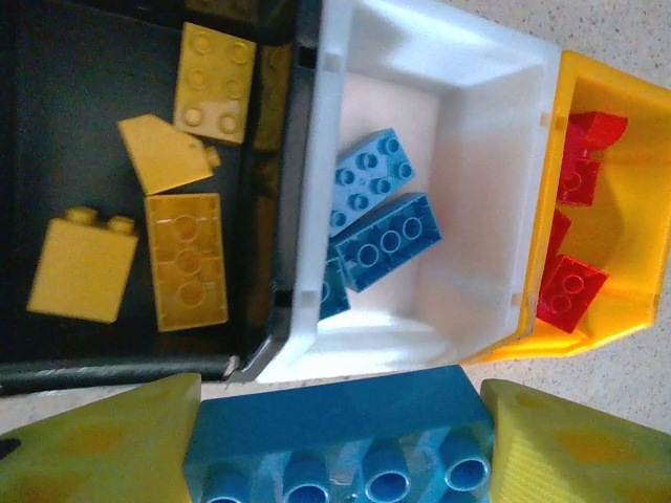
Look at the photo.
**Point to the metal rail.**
not in view

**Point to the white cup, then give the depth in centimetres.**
not found

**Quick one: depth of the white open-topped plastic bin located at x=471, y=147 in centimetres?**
around 22.9 cm

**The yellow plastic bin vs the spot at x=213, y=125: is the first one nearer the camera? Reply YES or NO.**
NO

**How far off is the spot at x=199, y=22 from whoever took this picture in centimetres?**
around 18.6 cm

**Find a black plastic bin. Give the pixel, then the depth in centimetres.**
x=63, y=136, 18.2 cm

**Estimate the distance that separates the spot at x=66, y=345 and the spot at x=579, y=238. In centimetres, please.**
around 31.3 cm

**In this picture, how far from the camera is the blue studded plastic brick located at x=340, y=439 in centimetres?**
around 7.7 cm

